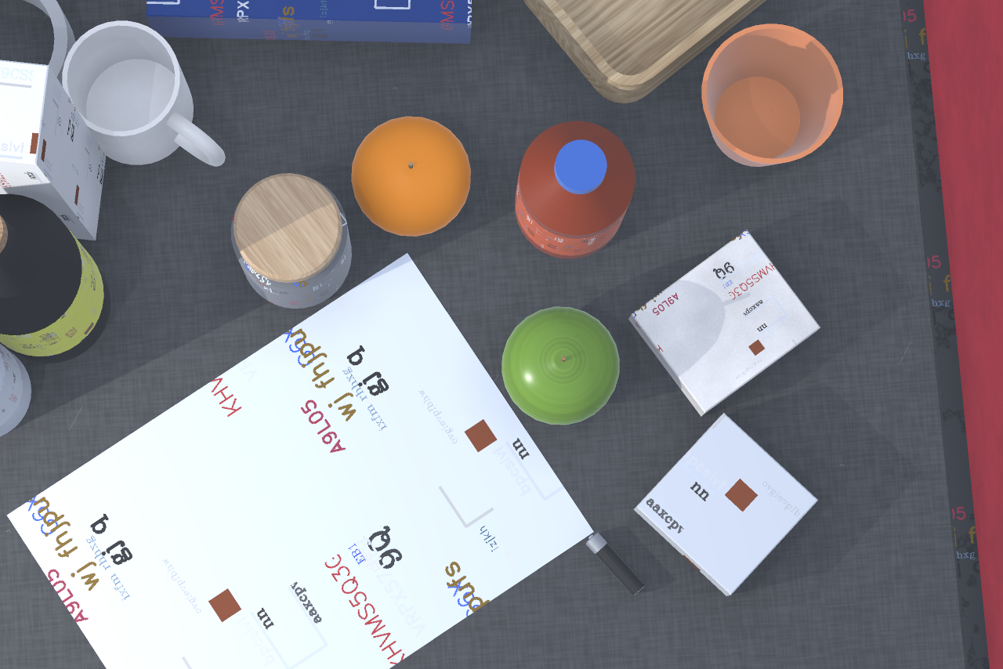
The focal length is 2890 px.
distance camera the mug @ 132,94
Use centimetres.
182
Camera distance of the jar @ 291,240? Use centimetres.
169
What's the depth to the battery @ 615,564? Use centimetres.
178
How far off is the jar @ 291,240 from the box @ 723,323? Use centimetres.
28
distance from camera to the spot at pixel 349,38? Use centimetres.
182
